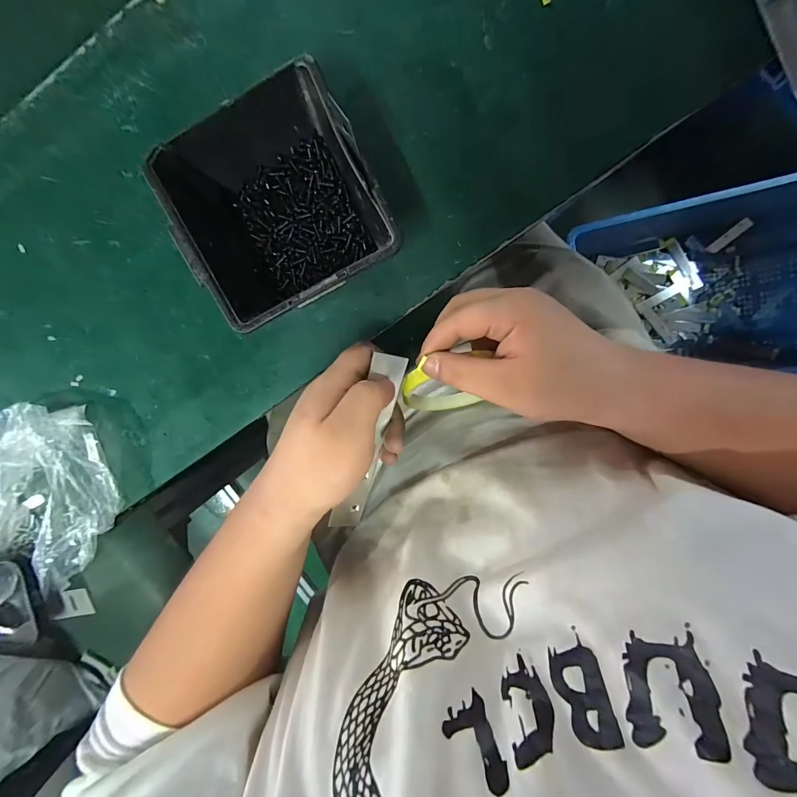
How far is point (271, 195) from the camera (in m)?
0.199
